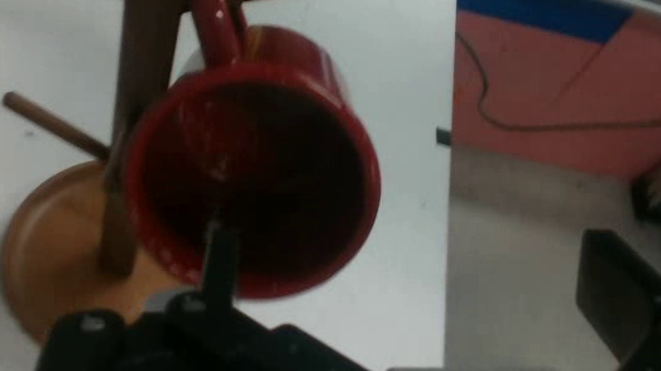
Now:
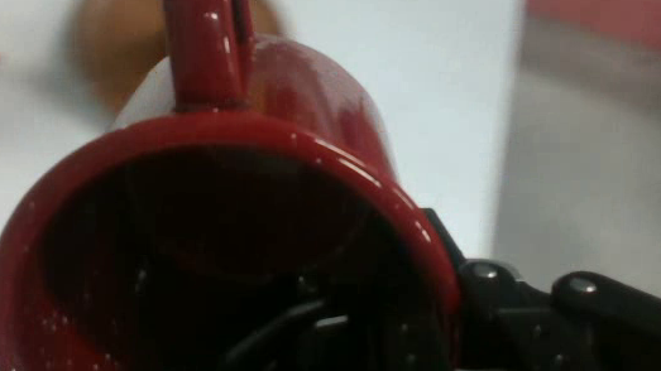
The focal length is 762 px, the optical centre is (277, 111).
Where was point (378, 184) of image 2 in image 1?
moved
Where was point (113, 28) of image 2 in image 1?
[45, 250]
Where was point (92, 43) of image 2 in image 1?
[24, 270]
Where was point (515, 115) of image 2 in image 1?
[463, 251]
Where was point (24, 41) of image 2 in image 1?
out of view
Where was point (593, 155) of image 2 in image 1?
[544, 286]
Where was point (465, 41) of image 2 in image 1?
[404, 222]
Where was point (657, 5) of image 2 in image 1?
[584, 132]
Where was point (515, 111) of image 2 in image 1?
[463, 248]
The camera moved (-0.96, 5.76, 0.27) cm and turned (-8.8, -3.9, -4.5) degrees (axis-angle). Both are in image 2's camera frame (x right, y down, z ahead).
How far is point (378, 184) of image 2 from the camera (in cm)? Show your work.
Same point in image 1: it moved, so can't triangulate
Depth by eye ≈ 12.9 cm
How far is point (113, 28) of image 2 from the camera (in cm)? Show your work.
Same point in image 1: (45, 250)
Lens distortion: small
Corrected for the turn = (45, 250) rotated by (8.8, 3.9, 4.5) degrees = (98, 114)
Shift in y = 114 − 28 = 86 px
Pixels from centre = 114 − 111 = 3 px
Depth = (focal length × move down − pixels from centre × move ahead) / shift = (762 × 5.76 − 3 × 0.27) / 86 = (4389.12 − 0.81) / 86 = 4388.31 / 86 = 51.0 cm
